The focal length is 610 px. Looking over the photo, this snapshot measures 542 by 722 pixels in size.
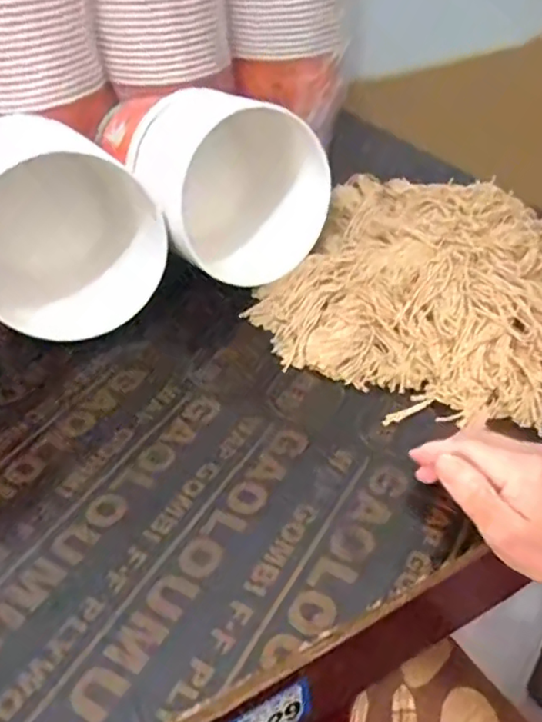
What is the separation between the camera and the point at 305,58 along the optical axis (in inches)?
30.78

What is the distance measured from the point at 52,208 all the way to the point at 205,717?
1.524 ft

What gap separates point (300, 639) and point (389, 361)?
250 mm

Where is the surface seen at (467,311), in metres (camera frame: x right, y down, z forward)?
(0.163, -0.041, 0.498)

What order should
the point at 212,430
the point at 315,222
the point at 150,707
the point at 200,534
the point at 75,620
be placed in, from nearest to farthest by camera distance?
the point at 150,707, the point at 75,620, the point at 200,534, the point at 212,430, the point at 315,222

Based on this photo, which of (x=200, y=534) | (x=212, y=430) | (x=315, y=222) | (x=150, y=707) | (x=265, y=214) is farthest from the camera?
(x=265, y=214)

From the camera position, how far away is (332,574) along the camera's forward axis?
379 millimetres

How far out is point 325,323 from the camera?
547 mm

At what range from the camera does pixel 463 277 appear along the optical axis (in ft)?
1.703

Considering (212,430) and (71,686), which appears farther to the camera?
(212,430)

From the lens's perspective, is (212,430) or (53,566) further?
(212,430)

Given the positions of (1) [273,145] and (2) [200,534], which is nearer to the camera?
(2) [200,534]

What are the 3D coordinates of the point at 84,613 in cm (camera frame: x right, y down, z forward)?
(-11.3, 15.4, 37.5)

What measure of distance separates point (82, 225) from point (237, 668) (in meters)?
0.448

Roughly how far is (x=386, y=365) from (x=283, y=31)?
0.474 metres

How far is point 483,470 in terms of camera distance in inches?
14.20

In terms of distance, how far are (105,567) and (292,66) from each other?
0.651 metres

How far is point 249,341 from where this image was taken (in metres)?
0.570

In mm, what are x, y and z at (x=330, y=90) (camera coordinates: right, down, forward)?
(80, -360, 827)

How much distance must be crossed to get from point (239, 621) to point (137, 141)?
45.7 cm

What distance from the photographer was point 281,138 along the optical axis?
0.654 meters

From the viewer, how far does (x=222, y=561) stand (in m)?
0.393

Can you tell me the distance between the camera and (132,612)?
371 millimetres
